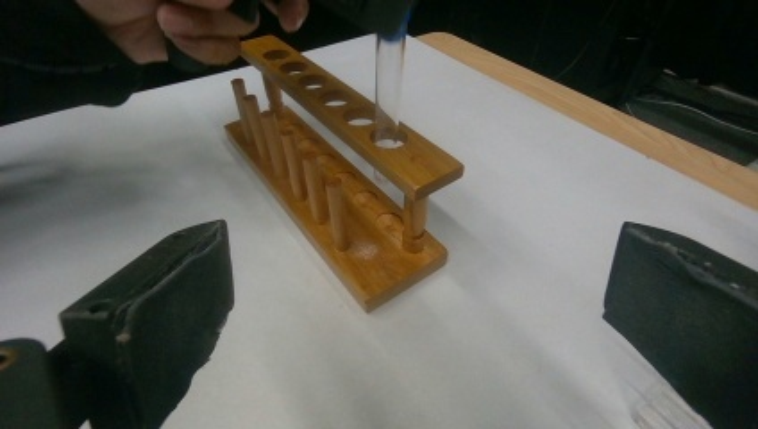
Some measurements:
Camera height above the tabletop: 21 cm.
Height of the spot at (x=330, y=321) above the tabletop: 0 cm.
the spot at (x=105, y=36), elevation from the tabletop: 13 cm.
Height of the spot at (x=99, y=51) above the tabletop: 12 cm.
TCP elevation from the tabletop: 13 cm.
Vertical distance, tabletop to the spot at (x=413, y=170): 8 cm.
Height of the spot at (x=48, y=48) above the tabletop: 12 cm.
